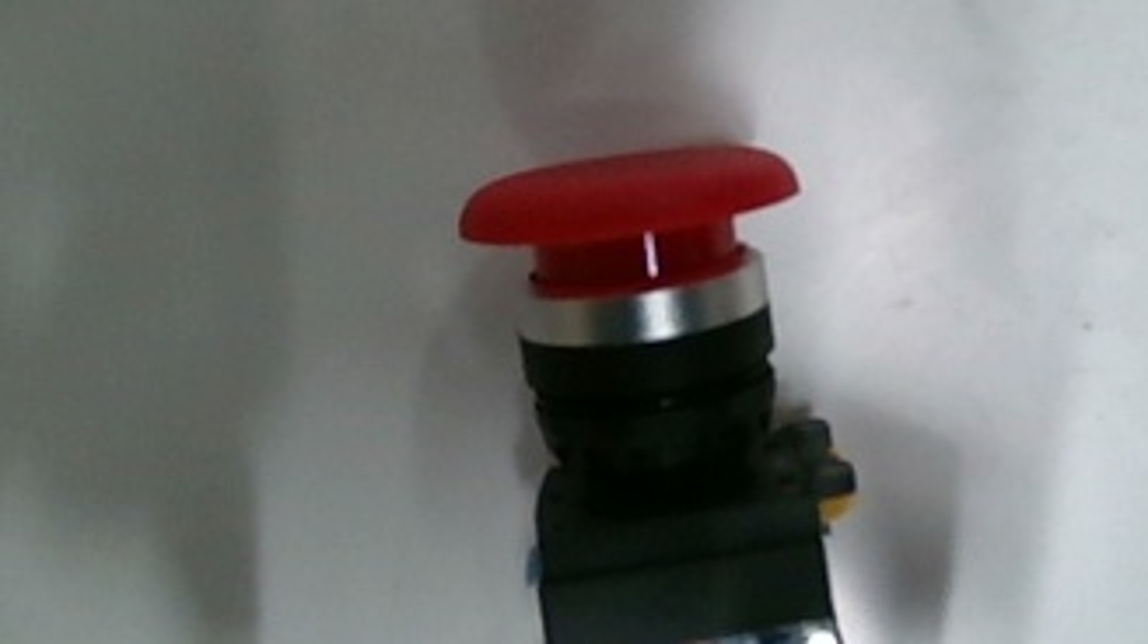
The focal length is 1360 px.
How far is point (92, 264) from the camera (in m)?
0.175
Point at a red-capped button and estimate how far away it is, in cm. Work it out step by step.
Pixel: (635, 218)
Edge pixels: (479, 241), (767, 205)
Size in the image = √((767 - 479)² + (241 - 205)²) = 290 px
True size ≈ 3.3 cm
Depth = focal length × true size / size in the image = 1360 × 3.3 / 290 = 15.5 cm
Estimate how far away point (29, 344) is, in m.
0.176
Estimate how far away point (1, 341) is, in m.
0.176
